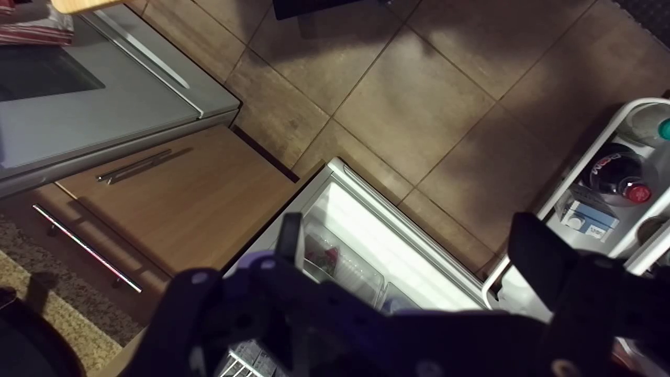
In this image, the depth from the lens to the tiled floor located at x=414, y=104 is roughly 1142 millimetres.
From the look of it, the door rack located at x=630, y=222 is 702 millimetres from the camera.
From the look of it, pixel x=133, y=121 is 832 millimetres from the camera.
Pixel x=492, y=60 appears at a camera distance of 1057 millimetres.
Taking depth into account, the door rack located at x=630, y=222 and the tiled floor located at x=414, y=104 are 620 millimetres apart.
